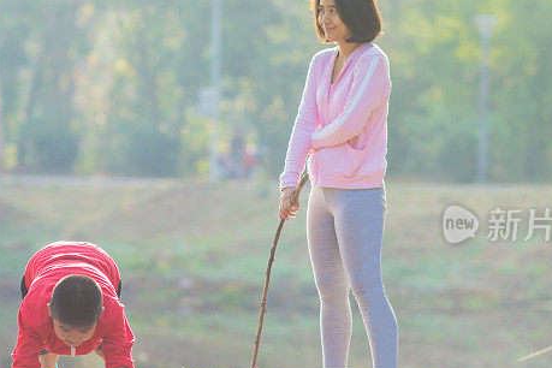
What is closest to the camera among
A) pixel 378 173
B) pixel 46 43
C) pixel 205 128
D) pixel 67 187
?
pixel 378 173

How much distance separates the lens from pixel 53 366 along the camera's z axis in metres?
4.80

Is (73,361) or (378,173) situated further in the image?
(73,361)

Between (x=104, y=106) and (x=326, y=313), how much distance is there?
4173cm

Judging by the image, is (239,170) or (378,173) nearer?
(378,173)

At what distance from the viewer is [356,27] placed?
188 inches

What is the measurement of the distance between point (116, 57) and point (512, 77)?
24627 millimetres

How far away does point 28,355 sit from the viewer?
398 centimetres

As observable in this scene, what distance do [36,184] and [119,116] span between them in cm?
1296

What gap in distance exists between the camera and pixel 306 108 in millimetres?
5025

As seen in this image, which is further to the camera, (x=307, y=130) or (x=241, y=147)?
(x=241, y=147)

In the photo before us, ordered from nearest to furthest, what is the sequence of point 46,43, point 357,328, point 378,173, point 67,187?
point 378,173, point 357,328, point 67,187, point 46,43

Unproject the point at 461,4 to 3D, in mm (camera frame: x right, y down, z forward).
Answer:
(5564, -5404, 31999)

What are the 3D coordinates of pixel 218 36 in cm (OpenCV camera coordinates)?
(-162, -412, 2942)

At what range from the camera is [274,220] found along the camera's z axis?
78.9 ft

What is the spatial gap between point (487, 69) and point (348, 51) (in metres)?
27.7

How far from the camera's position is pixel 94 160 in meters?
38.0

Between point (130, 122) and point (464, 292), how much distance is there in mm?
19903

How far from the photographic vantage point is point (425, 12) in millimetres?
32177

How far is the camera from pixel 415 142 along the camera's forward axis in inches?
1247

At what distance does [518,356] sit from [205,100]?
14.1 metres

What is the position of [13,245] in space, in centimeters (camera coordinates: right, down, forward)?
(-596, 140, 2350)

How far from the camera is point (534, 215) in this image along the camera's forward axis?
22.5 m
